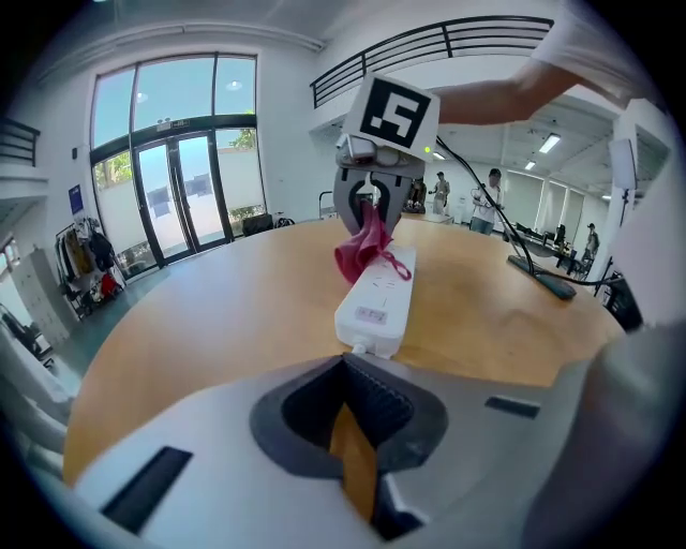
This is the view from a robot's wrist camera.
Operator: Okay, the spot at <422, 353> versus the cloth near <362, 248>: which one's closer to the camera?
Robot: The spot at <422, 353>.
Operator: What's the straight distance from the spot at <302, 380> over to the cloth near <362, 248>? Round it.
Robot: 14 cm.
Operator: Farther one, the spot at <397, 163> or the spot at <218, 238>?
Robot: The spot at <218, 238>.
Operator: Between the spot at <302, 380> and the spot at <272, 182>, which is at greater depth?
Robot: The spot at <272, 182>.
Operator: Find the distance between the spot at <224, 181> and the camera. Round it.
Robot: 255 cm.
